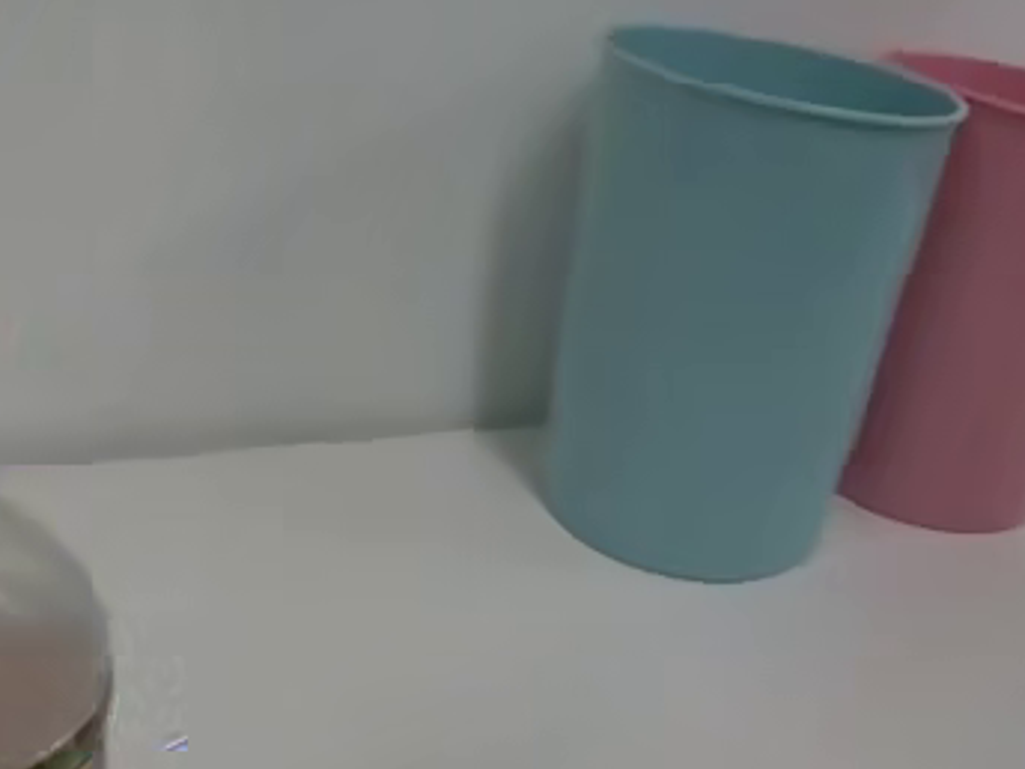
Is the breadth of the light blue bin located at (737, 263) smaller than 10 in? yep
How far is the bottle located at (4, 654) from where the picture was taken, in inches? about 7.8 in
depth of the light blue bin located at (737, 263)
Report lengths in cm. about 48.4 cm
